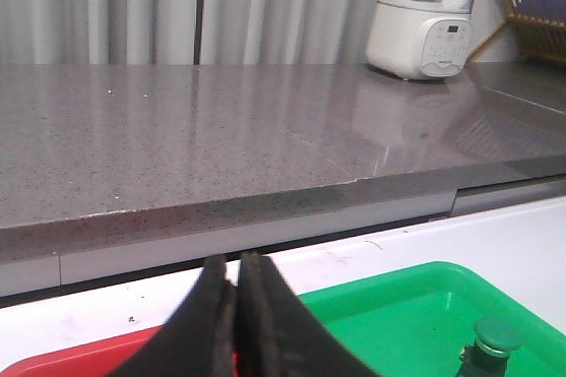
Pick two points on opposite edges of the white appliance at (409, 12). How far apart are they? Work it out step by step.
Real size ≈ 23.6 cm
Endpoints: (376, 8), (468, 21)
Apparent size = √((468 − 376)² + (21 − 8)²) = 93 px
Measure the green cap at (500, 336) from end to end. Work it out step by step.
Real size ≈ 3.6 cm
Endpoints: (477, 336), (520, 336)
Apparent size = 520 − 477 = 43 px
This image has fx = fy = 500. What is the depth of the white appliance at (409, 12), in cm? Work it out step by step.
Distance from the camera = focal length × real size ÷ apparent size = 500 × 23.6 ÷ 93 = 126.9 cm
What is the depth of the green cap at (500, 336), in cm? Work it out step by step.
Distance from the camera = focal length × real size ÷ apparent size = 500 × 3.6 ÷ 43 = 41.9 cm
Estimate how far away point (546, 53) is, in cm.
160.0
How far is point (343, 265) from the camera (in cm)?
63.0
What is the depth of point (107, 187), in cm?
57.2
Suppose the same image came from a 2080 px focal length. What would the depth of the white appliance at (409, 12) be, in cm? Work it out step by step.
Distance from the camera = focal length × real size ÷ apparent size = 2080 × 23.6 ÷ 93 = 527.8 cm
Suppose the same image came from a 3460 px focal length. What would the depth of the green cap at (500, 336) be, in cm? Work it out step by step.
Distance from the camera = focal length × real size ÷ apparent size = 3460 × 3.6 ÷ 43 = 289.7 cm
